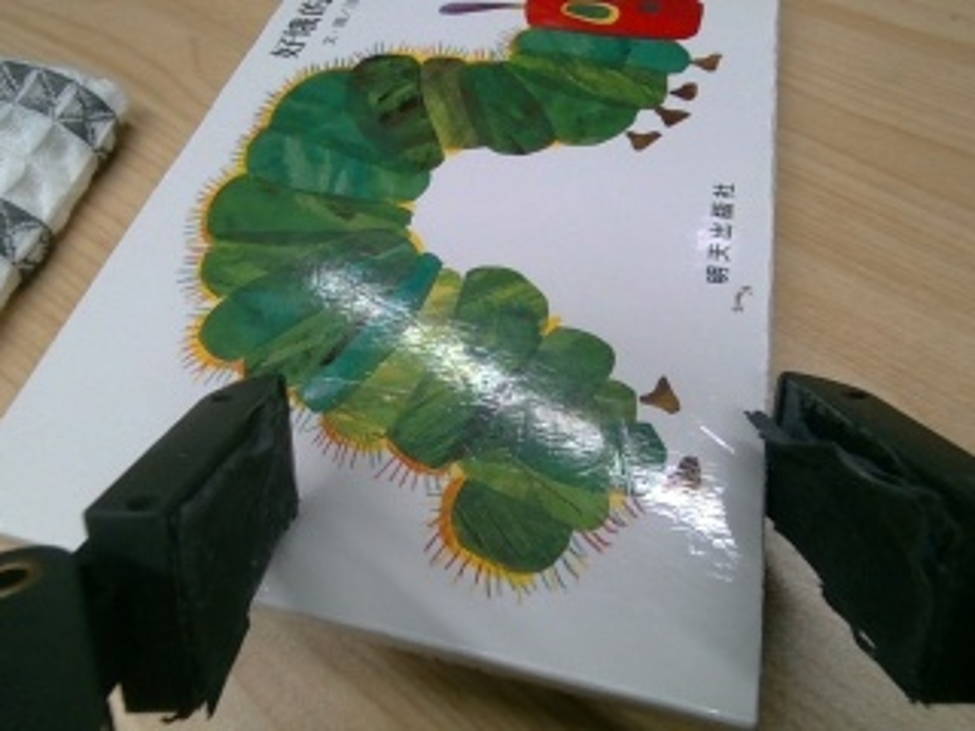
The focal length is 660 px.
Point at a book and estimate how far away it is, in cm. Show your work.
Location: (449, 233)
Opposite edges: (55, 341), (765, 362)
Size in the image = sqrt((765 - 55)**2 + (362 - 341)**2) = 710 px
True size ~ 12.5 cm
Depth = focal length * true size / size in the image = 660 * 12.5 / 710 = 11.6 cm
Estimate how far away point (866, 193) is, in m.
0.14
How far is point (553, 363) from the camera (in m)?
0.10
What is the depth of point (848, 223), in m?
0.14
